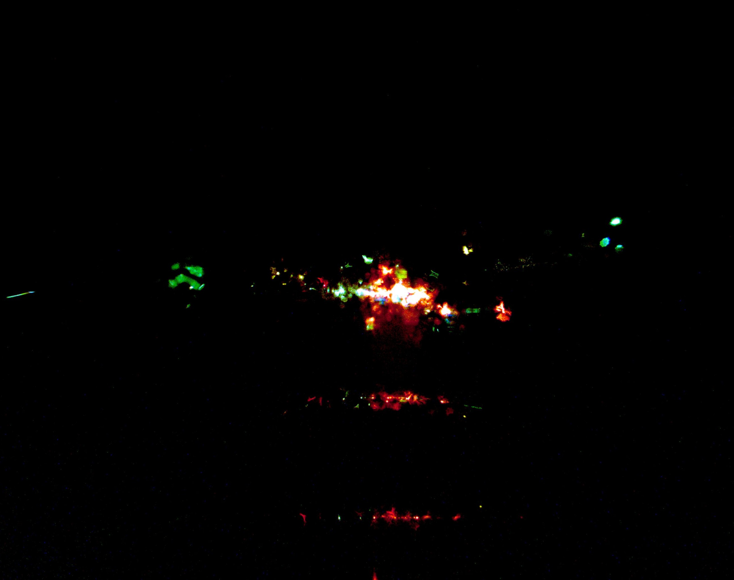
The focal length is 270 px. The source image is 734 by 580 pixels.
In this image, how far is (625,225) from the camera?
12.9 meters

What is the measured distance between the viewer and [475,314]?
22.2ft

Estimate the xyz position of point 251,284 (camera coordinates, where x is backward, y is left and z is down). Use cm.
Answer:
(-5183, 2282, -76)

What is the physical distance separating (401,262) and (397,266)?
1.42m

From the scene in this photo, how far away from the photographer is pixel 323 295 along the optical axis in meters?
43.0

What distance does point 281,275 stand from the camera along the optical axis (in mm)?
71551

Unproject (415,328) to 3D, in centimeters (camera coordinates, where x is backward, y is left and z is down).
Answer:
(-1052, -167, 153)

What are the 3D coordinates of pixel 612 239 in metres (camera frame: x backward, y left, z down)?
(-13.41, -11.74, -2.36)

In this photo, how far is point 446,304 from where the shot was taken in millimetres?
6847

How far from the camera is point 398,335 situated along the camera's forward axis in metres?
8.93

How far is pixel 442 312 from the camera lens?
690cm

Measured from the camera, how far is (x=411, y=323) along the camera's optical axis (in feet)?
38.6

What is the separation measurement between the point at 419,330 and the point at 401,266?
64.0 meters

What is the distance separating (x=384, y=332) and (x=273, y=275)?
204 ft

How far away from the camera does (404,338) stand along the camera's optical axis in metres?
8.50
